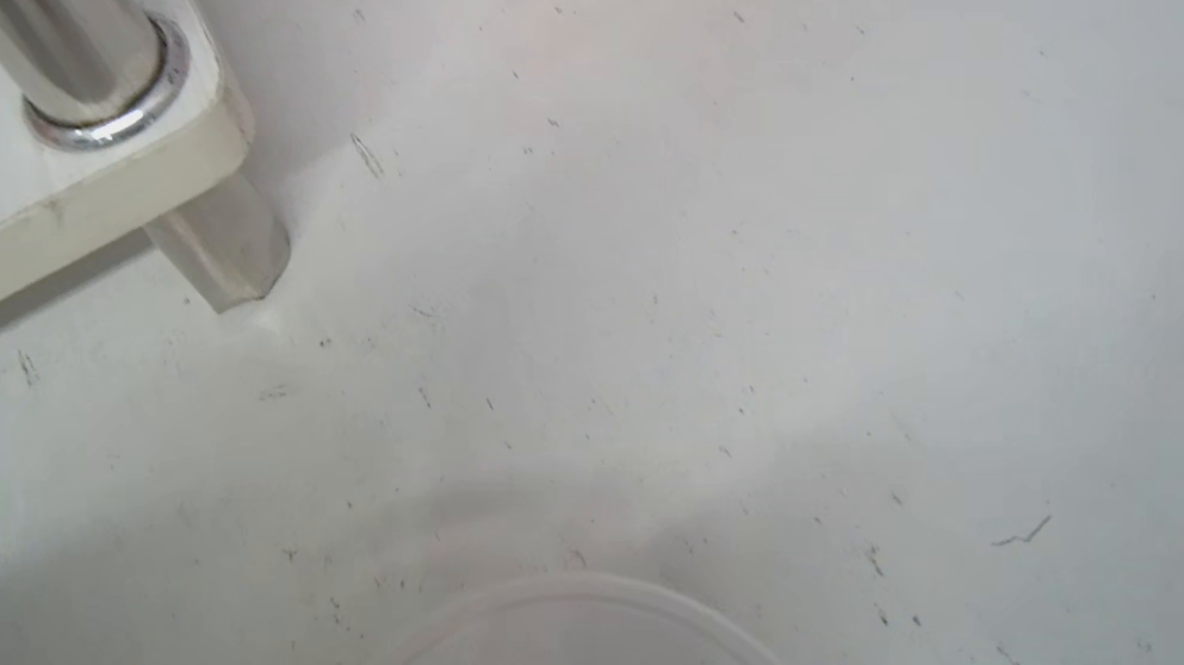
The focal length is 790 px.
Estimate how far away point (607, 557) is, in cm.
16.4
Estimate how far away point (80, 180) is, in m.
0.138
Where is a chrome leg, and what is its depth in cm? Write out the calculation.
Pixel: (219, 232)
Opposite edges: (183, 275), (275, 214)
Apparent span = √((275 − 183)² + (275 − 214)²) = 110 px
Physical span ≈ 2.5 cm
Depth = focal length × physical span / apparent span = 790 × 2.5 / 110 = 18.0 cm
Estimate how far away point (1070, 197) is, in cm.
19.2
